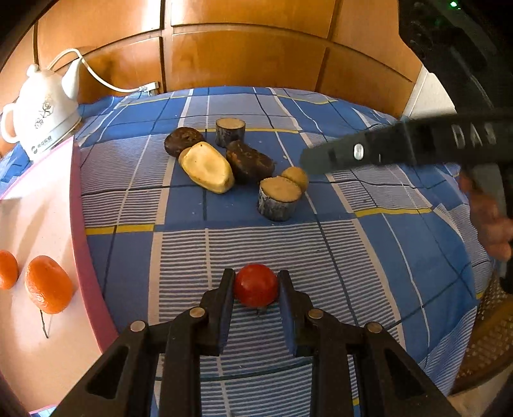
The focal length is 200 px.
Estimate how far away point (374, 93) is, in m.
0.42
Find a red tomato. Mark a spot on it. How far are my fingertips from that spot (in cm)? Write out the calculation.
Where the fingertips would meet: at (254, 274), depth ≈ 13.1 cm
Red tomato: at (255, 285), depth ≈ 10.3 cm
Ahead = object depth - fingertip depth = 10.3 - 13.1 = -2.8 cm
Right of the fingertips ≈ 0.1 cm
Down from the fingertips ≈ -0.2 cm
Total distance = sqrt(ahead^2 + right^2 + down^2) = sqrt((-2.8)^2 + 0.1^2 + (-0.2)^2) = 2.8 cm
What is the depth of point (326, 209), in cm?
17.3
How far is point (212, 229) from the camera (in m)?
0.15
